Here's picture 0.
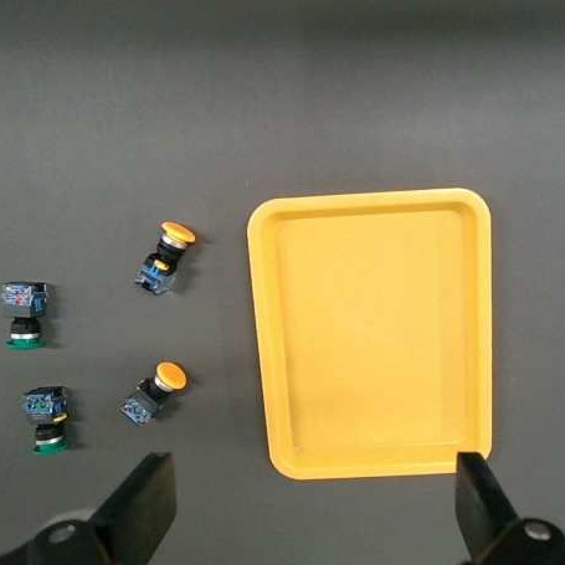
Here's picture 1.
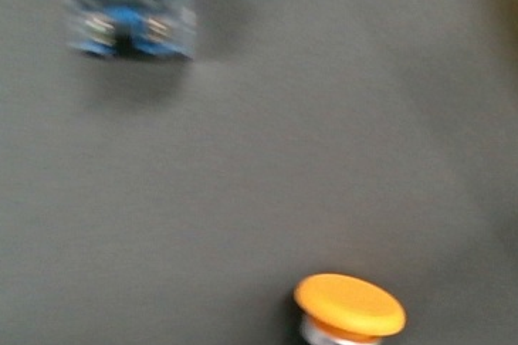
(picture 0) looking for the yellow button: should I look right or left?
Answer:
left
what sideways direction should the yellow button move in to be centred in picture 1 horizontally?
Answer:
left
